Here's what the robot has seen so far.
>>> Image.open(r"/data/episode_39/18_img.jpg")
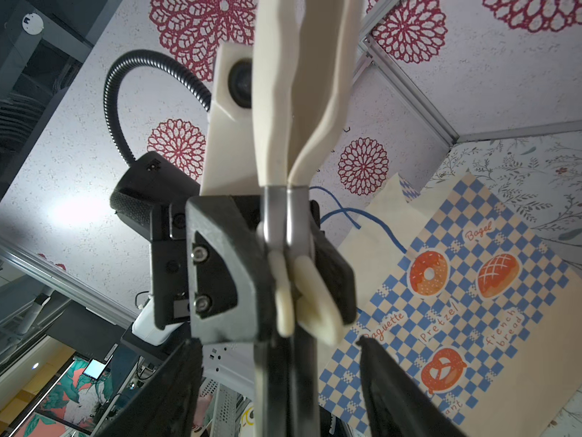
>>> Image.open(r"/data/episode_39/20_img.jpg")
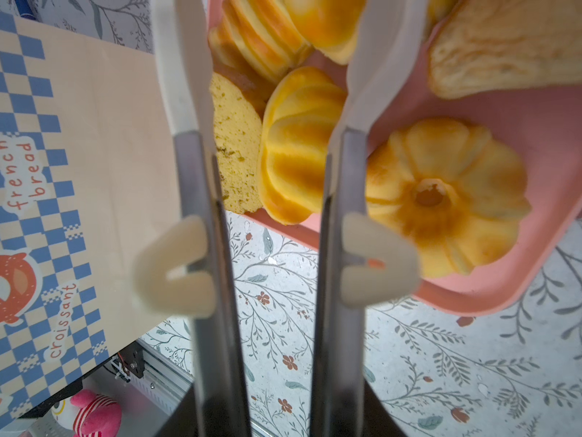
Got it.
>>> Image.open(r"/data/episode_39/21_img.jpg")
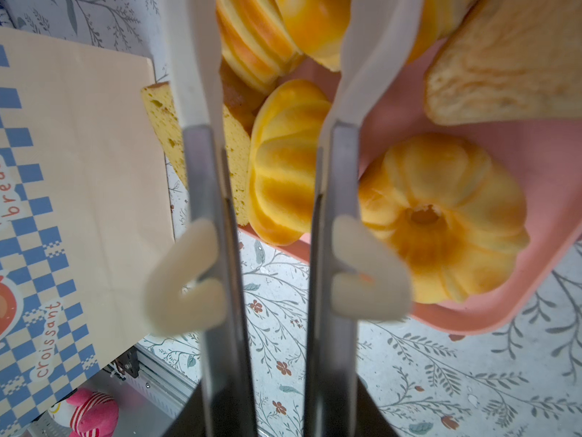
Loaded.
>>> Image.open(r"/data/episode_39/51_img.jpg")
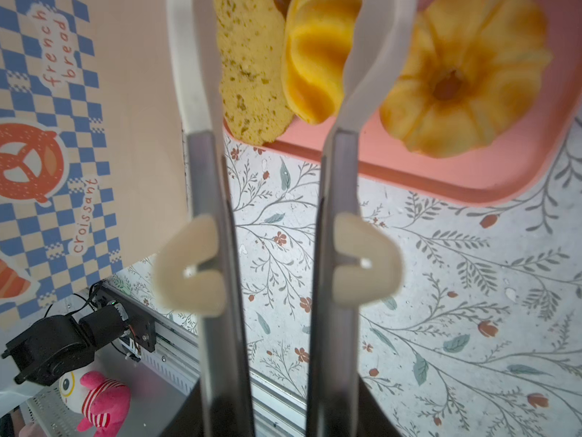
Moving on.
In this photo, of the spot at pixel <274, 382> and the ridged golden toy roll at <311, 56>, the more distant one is the spot at pixel <274, 382>.
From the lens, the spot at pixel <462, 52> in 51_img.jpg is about 0.138 m away.
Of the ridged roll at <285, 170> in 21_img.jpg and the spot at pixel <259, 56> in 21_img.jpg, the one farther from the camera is the spot at pixel <259, 56> in 21_img.jpg.
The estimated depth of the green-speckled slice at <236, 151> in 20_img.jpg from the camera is 0.185 m.
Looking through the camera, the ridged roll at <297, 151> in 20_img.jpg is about 0.132 m away.
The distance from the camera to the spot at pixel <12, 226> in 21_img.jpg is 0.166 m.
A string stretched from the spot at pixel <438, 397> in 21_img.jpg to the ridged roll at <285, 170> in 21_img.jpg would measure 0.215 m.
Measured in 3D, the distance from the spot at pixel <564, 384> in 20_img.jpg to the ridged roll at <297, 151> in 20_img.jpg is 0.221 m.
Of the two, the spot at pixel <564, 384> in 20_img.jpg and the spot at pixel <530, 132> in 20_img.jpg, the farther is the spot at pixel <564, 384> in 20_img.jpg.
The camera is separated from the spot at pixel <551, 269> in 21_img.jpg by 0.137 m.
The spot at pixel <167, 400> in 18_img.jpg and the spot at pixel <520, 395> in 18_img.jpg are 0.408 m apart.
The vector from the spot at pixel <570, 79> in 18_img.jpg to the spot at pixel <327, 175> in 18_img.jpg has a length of 0.513 m.
